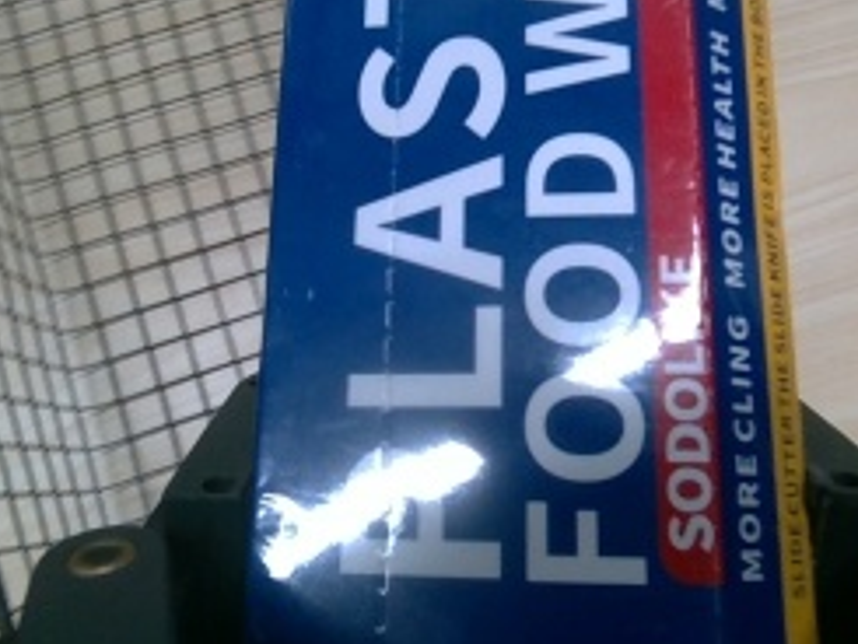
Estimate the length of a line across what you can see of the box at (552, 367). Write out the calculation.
Actual span ~ 4.9 cm
Edges: (260, 367), (789, 367)
Span in the image = 789 - 260 = 529 px
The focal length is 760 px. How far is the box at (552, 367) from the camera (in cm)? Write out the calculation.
Distance = focal length * actual span / span in the image = 760 * 4.9 / 529 = 7.0 cm
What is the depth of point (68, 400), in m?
0.24
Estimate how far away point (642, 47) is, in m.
0.07
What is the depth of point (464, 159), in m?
0.07
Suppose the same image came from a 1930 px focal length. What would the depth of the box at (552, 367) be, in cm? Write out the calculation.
Distance = focal length * actual span / span in the image = 1930 * 4.9 / 529 = 17.9 cm
